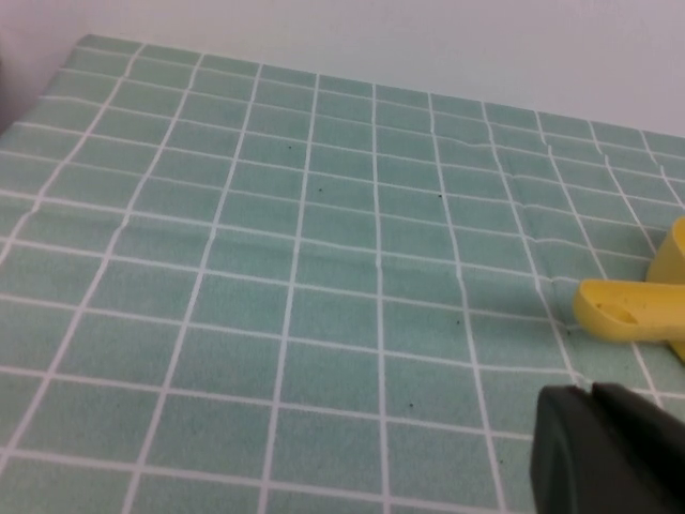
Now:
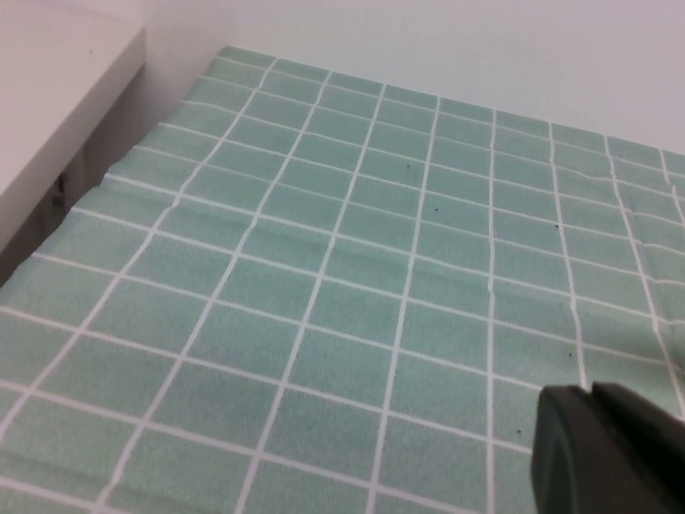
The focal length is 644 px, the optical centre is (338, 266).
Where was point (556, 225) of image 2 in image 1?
[439, 195]
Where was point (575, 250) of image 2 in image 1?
[458, 218]
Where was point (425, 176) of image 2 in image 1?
[307, 156]
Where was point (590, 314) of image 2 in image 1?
[475, 280]
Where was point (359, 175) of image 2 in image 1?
[238, 160]
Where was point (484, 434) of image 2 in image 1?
[377, 412]
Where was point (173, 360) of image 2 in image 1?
[41, 379]
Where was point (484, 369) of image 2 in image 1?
[375, 348]
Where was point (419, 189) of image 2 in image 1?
[301, 170]
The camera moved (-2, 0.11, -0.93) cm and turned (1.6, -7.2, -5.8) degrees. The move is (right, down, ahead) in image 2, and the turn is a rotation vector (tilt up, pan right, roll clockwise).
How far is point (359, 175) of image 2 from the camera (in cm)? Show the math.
Same point in image 1: (238, 160)
Lens distortion: small
Corrected for the turn = (238, 160) rotated by (-1.6, 7.2, 5.8) degrees = (330, 174)
Disparity in x = 330 - 359 = -29 px
Pixels from centre = 330 - 338 = -8 px
Depth = (focal length * move right - pixels from centre * move ahead) / disparity = (644 * (-2) - (-8) * (-0.93)) / (-29) = (-1288 - 7.44) / (-29) = -1295.44 / (-29) = 44.7 cm
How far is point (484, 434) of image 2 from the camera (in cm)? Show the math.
Same point in image 1: (377, 412)
Lens distortion: small
Corrected for the turn = (377, 412) rotated by (-1.6, 7.2, 5.8) degrees = (443, 441)
Disparity in x = 443 - 484 = -41 px
Pixels from centre = 443 - 338 = 105 px
Depth = (focal length * move right - pixels from centre * move ahead) / disparity = (644 * (-2) - 105 * (-0.93)) / (-41) = (-1288 - (-97.65)) / (-41) = -1190.35 / (-41) = 29.0 cm
